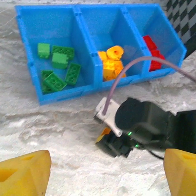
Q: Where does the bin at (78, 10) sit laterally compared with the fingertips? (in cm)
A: Left 7.9 cm
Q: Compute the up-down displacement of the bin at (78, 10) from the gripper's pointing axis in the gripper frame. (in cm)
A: Up 10.1 cm
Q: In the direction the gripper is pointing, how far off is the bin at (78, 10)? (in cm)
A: Approximately 43.0 cm
